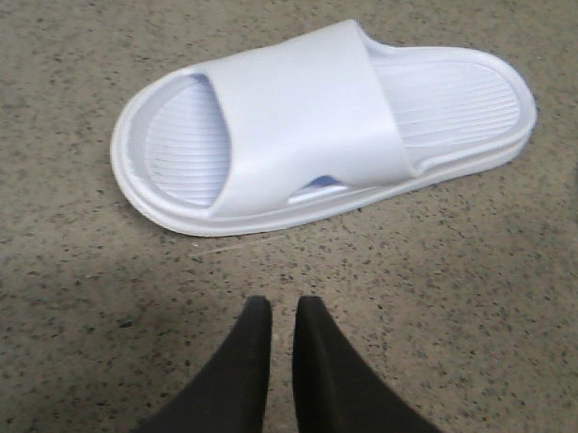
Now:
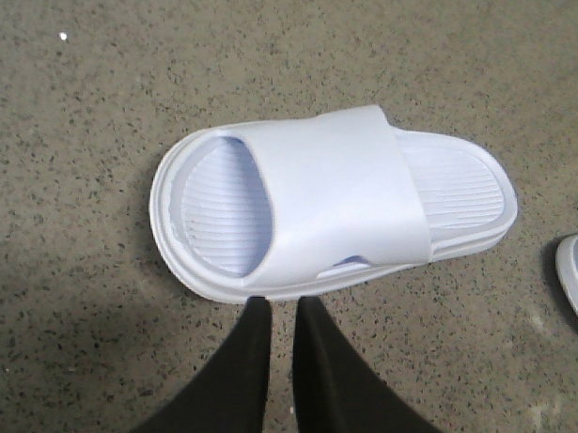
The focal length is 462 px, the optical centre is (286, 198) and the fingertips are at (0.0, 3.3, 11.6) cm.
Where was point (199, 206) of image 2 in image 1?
[166, 145]
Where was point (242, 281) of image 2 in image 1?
[205, 211]
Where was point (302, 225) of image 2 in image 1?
[261, 152]
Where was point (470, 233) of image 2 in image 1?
[474, 146]
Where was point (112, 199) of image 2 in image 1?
[91, 149]
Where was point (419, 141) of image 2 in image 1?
[419, 57]
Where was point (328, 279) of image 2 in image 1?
[304, 205]
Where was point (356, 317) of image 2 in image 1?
[348, 244]
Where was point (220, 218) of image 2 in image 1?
[191, 155]
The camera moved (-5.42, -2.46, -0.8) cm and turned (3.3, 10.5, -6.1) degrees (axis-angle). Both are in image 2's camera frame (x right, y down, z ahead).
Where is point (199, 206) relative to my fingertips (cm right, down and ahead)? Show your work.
In image 1: (166, 145)
Lens distortion: small
With the camera's turn undone = (166, 145) rotated by (-3.3, -10.5, 6.1) degrees = (77, 151)
Disparity in x = 77 − 199 = -122 px
Pixels from centre = 77 − 286 = -209 px
Depth = (focal length × move right − pixels from centre × move ahead) / disparity = (462 × (-5.42) − (-209) × (-0.8)) / (-122) = (-2504.04 − 167.2) / (-122) = -2671.24 / (-122) = 21.9 cm
Right of the camera = (x − centre x) × depth / focal length = (199 − 286) × 21.9 / 462 = -4.1 cm
Down from the camera = (y − centre y) × depth / focal length = (206 − 198) × 21.9 / 462 = 0.4 cm
Offset = (right, down, depth) − fingertips = (-4.1, 0.4, 21.9) − (0.0, 3.3, 11.6) = (-4.1, -2.9, 10.3) cm
Is that point where the fingertips would close? no
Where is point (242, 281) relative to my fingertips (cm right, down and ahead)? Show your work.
In image 1: (205, 211)
Lens distortion: small
With the camera's turn undone = (205, 211) rotated by (-3.3, -10.5, 6.1) degrees = (111, 225)
Disparity in x = 111 − 242 = -131 px
Pixels from centre = 111 − 286 = -175 px
Depth = (focal length × move right − pixels from centre × move ahead) / disparity = (462 × (-5.42) − (-175) × (-0.8)) / (-131) = (-2504.04 − 140) / (-131) = -2644.04 / (-131) = 20.2 cm
Right of the camera = (x − centre x) × depth / focal length = (242 − 286) × 20.2 / 462 = -1.9 cm
Down from the camera = (y − centre y) × depth / focal length = (281 − 198) × 20.2 / 462 = 3.6 cm
Offset = (right, down, depth) − fingertips = (-1.9, 3.6, 20.2) − (0.0, 3.3, 11.6) = (-1.9, 0.3, 8.6) cm
Is that point where the fingertips would close? no
